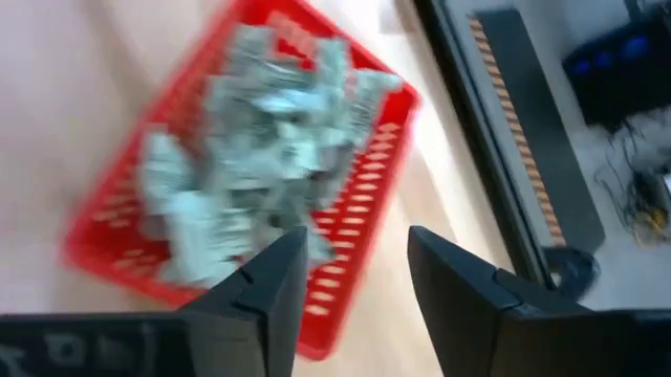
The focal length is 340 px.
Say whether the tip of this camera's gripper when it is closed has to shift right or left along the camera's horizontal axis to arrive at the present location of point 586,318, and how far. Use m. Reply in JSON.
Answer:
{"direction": "right", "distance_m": 0.021}

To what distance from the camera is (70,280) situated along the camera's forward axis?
15.3 centimetres

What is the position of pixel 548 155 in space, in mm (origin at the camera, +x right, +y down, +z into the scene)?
(1155, -171, 1818)

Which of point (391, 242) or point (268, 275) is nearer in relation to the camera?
point (268, 275)

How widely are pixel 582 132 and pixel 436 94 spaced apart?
7.433ft

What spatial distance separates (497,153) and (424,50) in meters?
0.11

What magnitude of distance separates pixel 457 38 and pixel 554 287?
0.23 metres

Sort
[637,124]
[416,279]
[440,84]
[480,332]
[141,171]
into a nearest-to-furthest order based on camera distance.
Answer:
[480,332]
[416,279]
[141,171]
[440,84]
[637,124]

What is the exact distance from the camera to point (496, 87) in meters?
1.73

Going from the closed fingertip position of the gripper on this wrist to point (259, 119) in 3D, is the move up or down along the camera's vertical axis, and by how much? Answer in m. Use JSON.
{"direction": "up", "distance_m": 0.051}

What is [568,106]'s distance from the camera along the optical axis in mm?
2016

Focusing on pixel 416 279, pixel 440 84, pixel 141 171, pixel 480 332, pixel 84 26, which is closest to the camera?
pixel 480 332

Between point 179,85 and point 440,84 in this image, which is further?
point 440,84

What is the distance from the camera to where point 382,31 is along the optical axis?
0.27m

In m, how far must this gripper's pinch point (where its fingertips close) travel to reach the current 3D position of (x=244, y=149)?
0.07

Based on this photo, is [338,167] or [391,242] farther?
[391,242]

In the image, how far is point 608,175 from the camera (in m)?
2.10

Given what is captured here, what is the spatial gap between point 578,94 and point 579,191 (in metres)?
0.65

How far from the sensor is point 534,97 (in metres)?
1.85

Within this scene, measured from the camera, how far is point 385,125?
0.686 feet

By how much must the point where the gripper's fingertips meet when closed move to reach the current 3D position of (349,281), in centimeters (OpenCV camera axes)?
(-0.3, 2.6, 5.2)

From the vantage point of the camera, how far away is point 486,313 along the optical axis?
0.06 m

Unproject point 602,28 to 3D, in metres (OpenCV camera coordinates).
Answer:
(1.856, -1.096, 2.333)

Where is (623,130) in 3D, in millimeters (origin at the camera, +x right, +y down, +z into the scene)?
(1940, -382, 2261)

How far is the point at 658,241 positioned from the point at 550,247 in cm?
276.3

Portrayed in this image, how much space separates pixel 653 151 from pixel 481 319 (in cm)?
326.4

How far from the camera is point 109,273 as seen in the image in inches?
4.51
